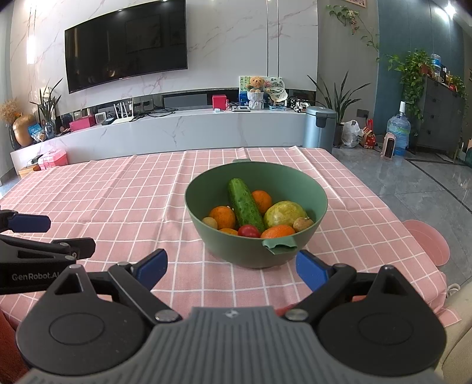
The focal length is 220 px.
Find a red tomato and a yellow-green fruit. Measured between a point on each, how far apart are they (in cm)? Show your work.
Red tomato: pixel (246, 229), depth ≈ 27.0 cm
Yellow-green fruit: pixel (284, 212), depth ≈ 28.6 cm
Difference in the image plane ≈ 5.4 cm
Depth difference = 28.6 − 27.0 = 1.6 cm
Straight-line distance = √(difference in the image plane² + depth difference²) = √(5.4² + 1.6²) = 5.6 cm
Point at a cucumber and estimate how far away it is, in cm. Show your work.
Position in the image: (244, 207)
Edge pixels: (234, 211), (255, 202)
Apparent size = √((255 − 234)² + (211 − 202)²) = 23 px
Physical size ≈ 3.3 cm
Distance = focal length × physical size ÷ apparent size = 220 × 3.3 ÷ 23 = 31.6 cm
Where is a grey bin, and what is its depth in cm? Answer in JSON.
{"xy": [320, 125], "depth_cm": 140.7}
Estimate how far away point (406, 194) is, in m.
1.16
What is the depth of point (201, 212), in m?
0.33
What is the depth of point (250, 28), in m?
1.46
